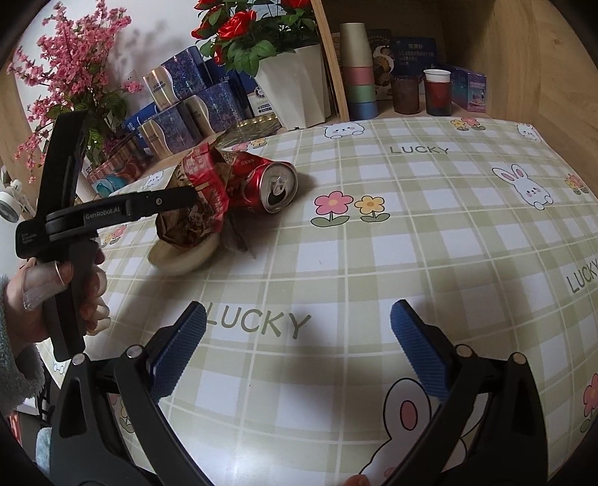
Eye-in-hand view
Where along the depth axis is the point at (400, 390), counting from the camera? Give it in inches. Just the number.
4.3

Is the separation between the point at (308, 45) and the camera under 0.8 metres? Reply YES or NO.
YES

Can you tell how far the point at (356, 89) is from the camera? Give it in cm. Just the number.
40.7

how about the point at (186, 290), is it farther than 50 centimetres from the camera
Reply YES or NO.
NO

